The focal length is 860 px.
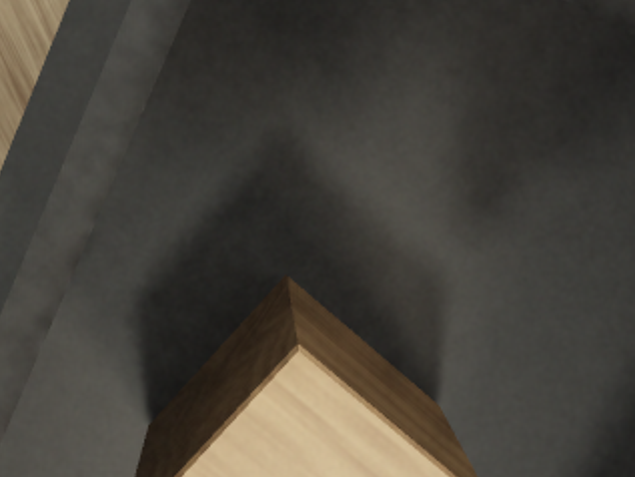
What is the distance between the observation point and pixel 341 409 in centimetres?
13.4

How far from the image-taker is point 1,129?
165 mm

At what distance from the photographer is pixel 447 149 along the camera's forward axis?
0.559ft

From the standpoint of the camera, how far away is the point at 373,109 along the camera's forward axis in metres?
0.168

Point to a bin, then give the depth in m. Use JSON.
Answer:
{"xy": [459, 177], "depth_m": 0.172}

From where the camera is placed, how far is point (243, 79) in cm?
16.4

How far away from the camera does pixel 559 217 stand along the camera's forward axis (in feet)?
0.575

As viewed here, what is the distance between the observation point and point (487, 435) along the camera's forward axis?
0.184 meters

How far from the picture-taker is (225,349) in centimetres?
16.9
